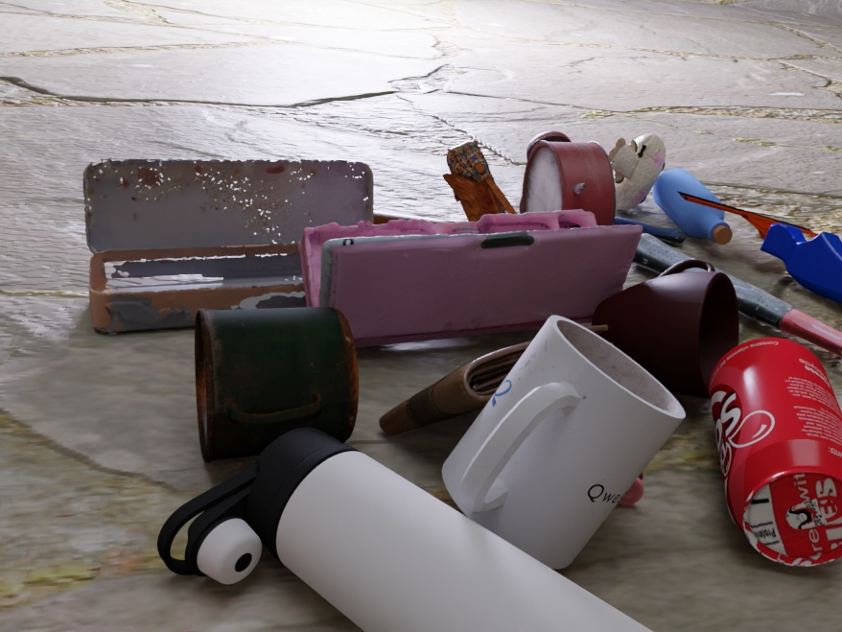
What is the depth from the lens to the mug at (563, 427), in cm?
43.3
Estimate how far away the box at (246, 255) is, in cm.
65.9
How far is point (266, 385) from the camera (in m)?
0.451
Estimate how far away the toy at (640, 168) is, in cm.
92.7
